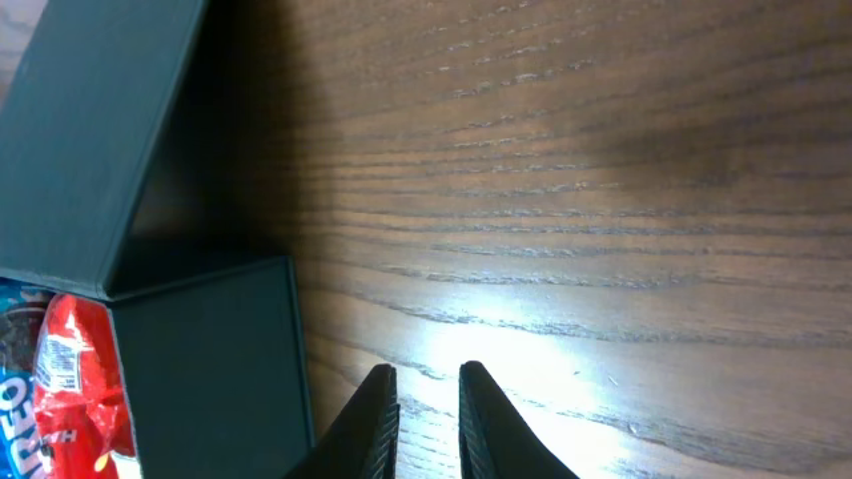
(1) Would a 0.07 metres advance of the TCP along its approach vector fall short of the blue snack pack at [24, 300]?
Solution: yes
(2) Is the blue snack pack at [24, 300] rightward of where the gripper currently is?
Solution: no
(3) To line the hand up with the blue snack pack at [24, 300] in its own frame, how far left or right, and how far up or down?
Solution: 0.217 metres left / 0.057 metres down
